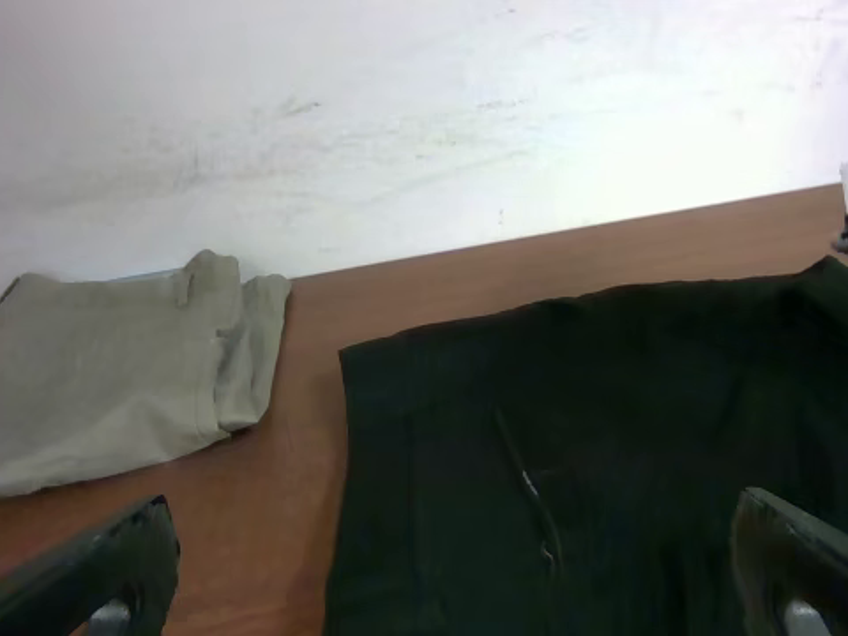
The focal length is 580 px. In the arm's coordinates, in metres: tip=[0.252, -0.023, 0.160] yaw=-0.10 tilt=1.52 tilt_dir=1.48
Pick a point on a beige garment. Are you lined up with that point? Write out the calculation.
Beige garment: at (108, 377)
Spot straight below the gripper: below the picture
Gap right in the picture ≈ -0.279 m
Gap up in the picture ≈ 0.283 m
Picture right, in the arm's axes = (cos(yaw), sin(yaw)) = (cos(-0.10), sin(-0.10)) = (0.995, -0.100)
Picture up, in the arm's axes = (-sin(yaw), cos(yaw)) = (0.100, 0.995)
Move = gap right * picture right + gap up * picture up = -0.279 * (0.995, -0.100) + 0.283 * (0.100, 0.995) = (-0.249, 0.309) m
Goal = tip + move = (0.252, -0.023) + (-0.249, 0.309) = (0.003, 0.286) m
Length of the move = sqrt((-0.249)^2 + 0.309^2) = 0.397 m
Lined up (within 0.02 m)? 0.397 >= 0.02, so no
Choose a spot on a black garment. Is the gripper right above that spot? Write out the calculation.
Black garment: at (645, 396)
Spot straight below the gripper: below the picture
Gap right in the picture ≈ 0.103 m
Gap up in the picture ≈ 0.234 m
Picture right, in the arm's axes = (cos(yaw), sin(yaw)) = (cos(-0.10), sin(-0.10)) = (0.995, -0.100)
Picture up, in the arm's axes = (-sin(yaw), cos(yaw)) = (0.100, 0.995)
Move = gap right * picture right + gap up * picture up = 0.103 * (0.995, -0.100) + 0.234 * (0.100, 0.995) = (0.126, 0.223) m
Goal = tip + move = (0.252, -0.023) + (0.126, 0.223) = (0.378, 0.200) m
Length of the move = sqrt(0.126^2 + 0.223^2) = 0.256 m
Lined up (within 0.02 m)? 0.256 >= 0.02, so no
